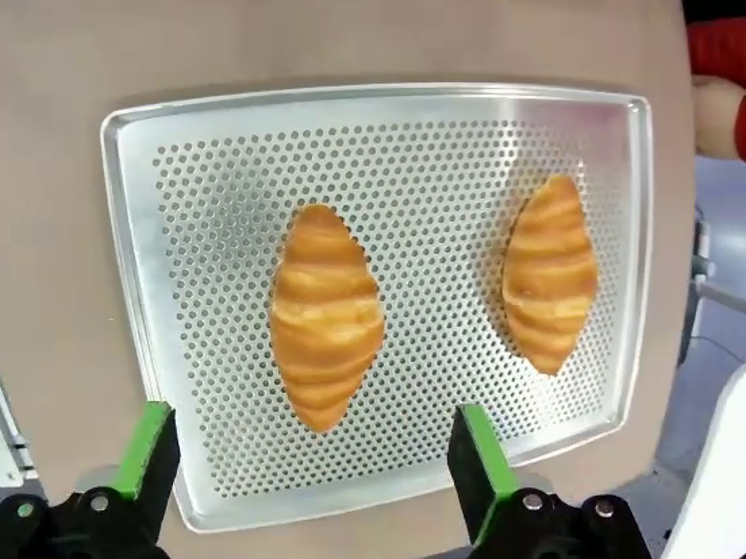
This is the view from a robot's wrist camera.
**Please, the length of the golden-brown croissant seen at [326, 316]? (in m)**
Around 0.146 m

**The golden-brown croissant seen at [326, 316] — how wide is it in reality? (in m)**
Around 0.068 m

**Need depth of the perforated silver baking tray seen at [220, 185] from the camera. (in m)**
Around 0.291 m

